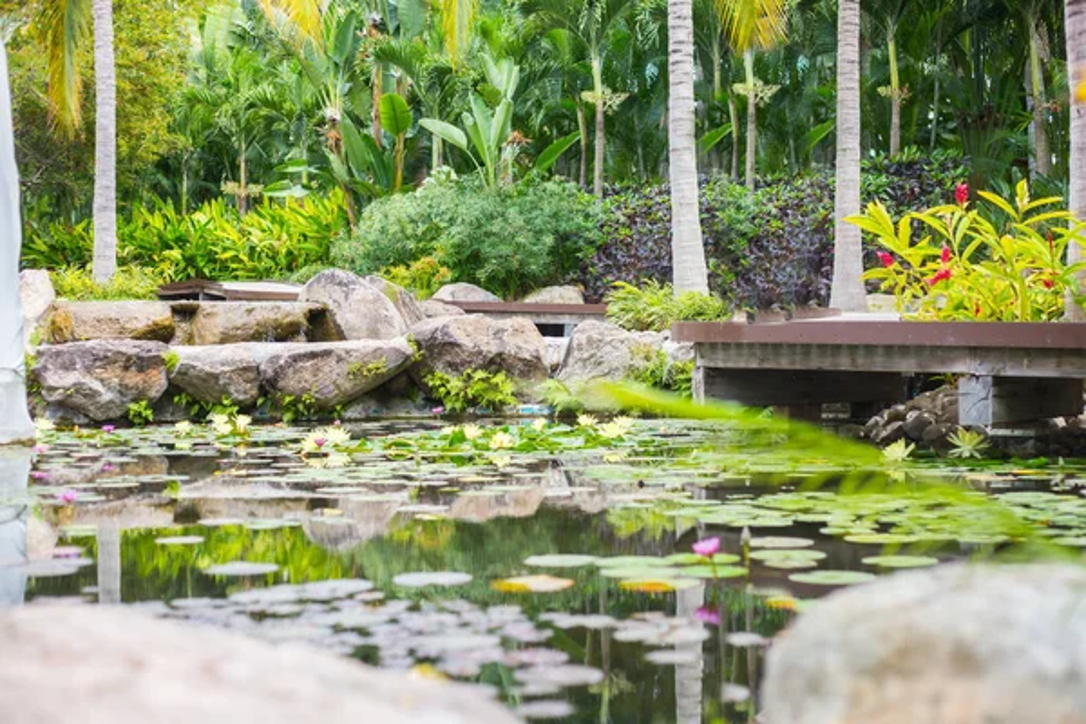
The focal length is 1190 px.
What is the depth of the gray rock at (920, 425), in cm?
660.5
